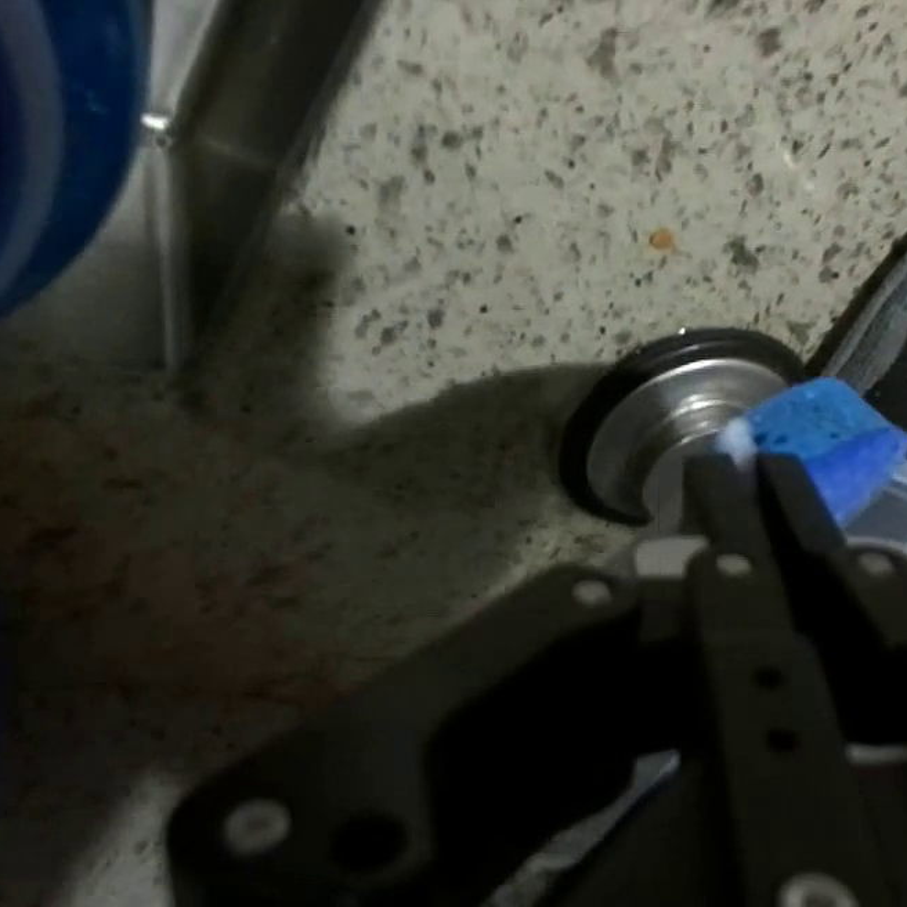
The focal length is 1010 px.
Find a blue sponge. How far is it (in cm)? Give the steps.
Position in the image: (816, 425)
Endpoints: (780, 394), (883, 487)
Span in the image = √((883 − 780)² + (487 − 394)²) = 139 px
True span ≈ 2.5 cm
Depth = focal length × true span ÷ span in the image = 1010 × 2.5 ÷ 139 = 18.2 cm
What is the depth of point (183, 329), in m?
0.253
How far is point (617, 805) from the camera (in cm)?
12.6
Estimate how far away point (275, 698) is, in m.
0.373
